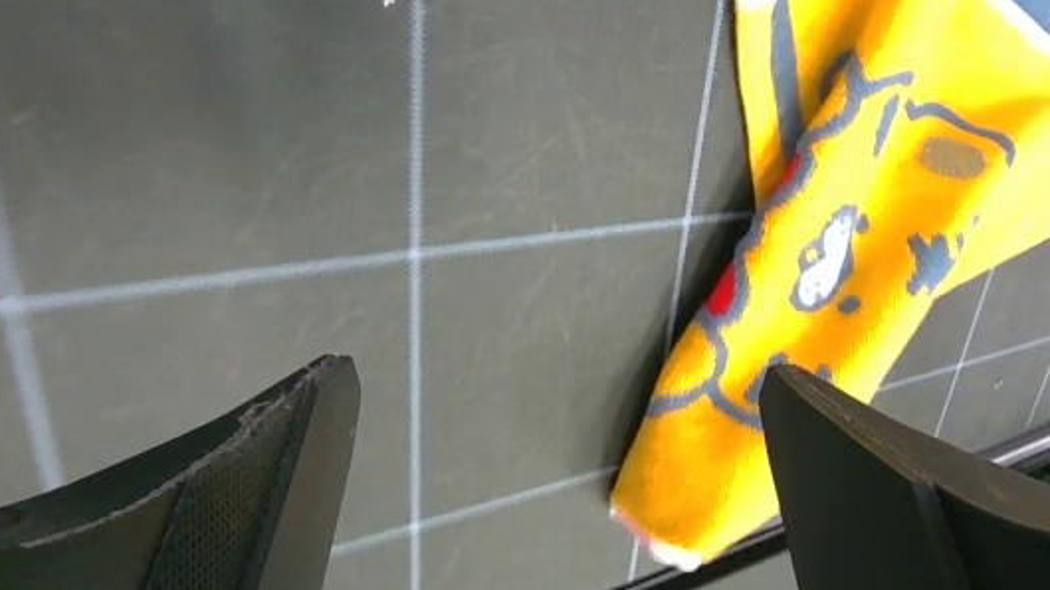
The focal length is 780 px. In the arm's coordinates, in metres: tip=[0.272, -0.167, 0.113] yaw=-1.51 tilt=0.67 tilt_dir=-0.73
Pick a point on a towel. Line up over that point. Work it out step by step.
Towel: at (942, 115)
Spot straight below the gripper: (390, 220)
Error right in the image ≈ 0.234 m
Error up in the image ≈ 0.010 m
Image right, in the arm's axes = (cos(yaw), sin(yaw)) = (cos(-1.51), sin(-1.51)) = (0.061, -0.998)
Image up, in the arm's axes = (-sin(yaw), cos(yaw)) = (0.998, 0.061)
Move = error right * image right + error up * image up = 0.234 * (0.061, -0.998) + 0.010 * (0.998, 0.061) = (0.024, -0.233) m
Target = tip + move = (0.272, -0.167) + (0.024, -0.233) = (0.296, -0.400) m
Distance to move = sqrt(0.024^2 + (-0.233)^2) = 0.234 m
Lined up to begin with (within 0.02 m)? 0.234 >= 0.02, so no
